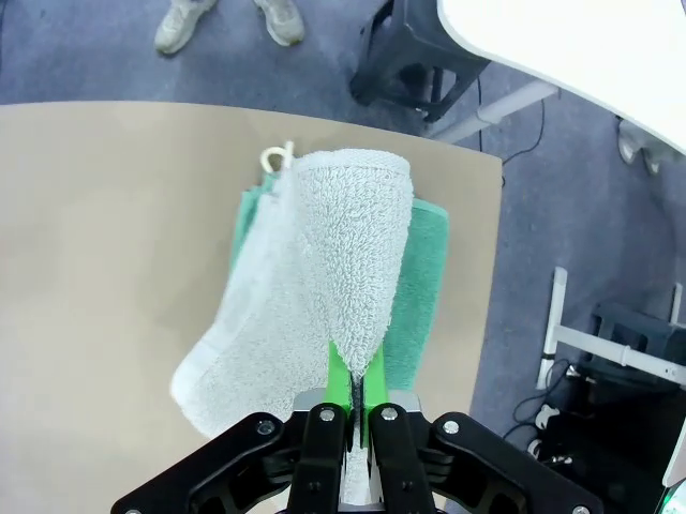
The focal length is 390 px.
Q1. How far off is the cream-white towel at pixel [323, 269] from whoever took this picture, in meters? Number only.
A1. 0.14

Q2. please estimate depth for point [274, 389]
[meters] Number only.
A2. 0.23

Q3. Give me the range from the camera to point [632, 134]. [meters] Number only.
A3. 1.37

